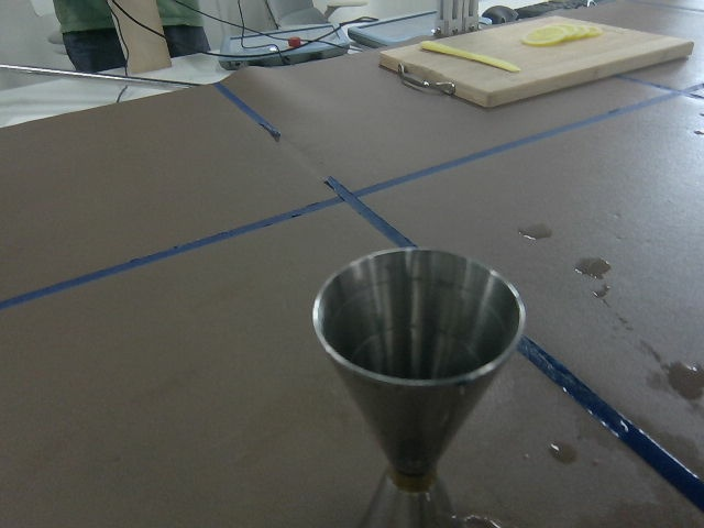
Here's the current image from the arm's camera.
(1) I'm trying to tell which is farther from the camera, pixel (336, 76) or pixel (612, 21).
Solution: pixel (612, 21)
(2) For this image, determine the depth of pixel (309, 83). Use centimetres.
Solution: 66.3
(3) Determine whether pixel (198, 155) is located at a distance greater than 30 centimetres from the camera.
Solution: yes
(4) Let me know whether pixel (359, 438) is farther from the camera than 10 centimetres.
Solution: yes
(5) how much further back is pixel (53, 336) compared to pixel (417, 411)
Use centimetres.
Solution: 17.9
